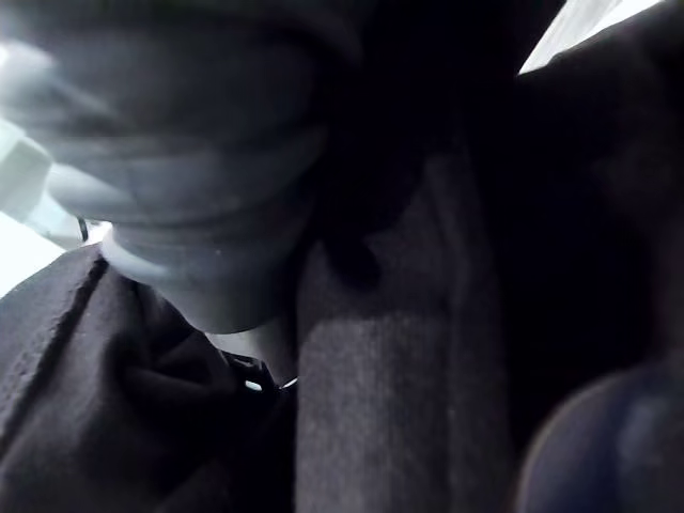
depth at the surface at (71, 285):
71 mm
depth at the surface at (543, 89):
85 mm
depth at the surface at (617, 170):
78 mm
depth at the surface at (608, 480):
60 mm
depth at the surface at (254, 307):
65 mm
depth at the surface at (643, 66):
78 mm
